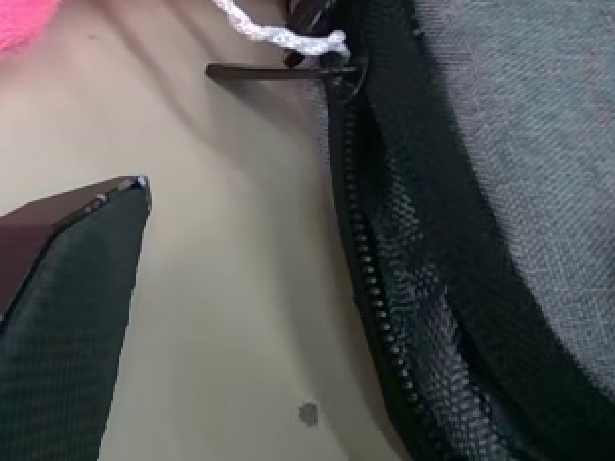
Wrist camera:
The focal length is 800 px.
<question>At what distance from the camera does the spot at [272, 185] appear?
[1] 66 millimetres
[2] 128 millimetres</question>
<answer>[2] 128 millimetres</answer>
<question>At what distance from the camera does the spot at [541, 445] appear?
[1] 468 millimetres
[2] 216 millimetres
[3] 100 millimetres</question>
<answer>[3] 100 millimetres</answer>
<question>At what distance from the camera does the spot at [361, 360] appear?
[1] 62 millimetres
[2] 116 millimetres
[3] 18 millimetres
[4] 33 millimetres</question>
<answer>[2] 116 millimetres</answer>
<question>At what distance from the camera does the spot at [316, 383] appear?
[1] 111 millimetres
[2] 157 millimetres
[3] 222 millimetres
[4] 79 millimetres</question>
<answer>[1] 111 millimetres</answer>
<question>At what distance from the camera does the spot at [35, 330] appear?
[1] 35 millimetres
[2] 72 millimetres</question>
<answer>[2] 72 millimetres</answer>
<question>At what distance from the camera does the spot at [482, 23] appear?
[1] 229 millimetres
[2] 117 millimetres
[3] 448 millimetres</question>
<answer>[2] 117 millimetres</answer>
